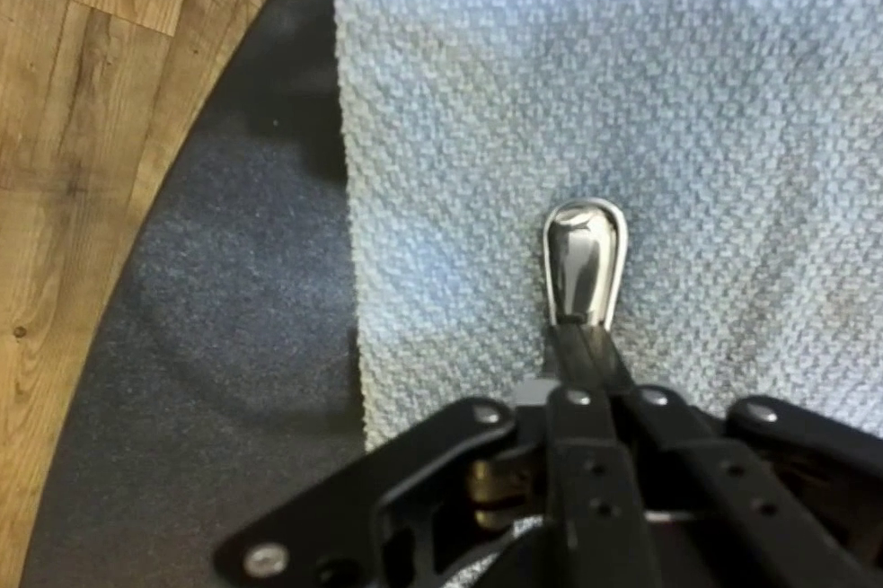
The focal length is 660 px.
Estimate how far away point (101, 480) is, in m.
0.198
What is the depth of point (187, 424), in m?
0.194
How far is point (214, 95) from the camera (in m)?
0.179
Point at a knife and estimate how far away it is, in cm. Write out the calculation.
Location: (585, 267)
Endpoints: (544, 261), (622, 266)
Span in pixels = sqrt((622 - 544)**2 + (266 - 261)**2) = 78 px
True span ~ 2.1 cm
Depth = focal length * true span / span in pixels = 660 * 2.1 / 78 = 17.8 cm
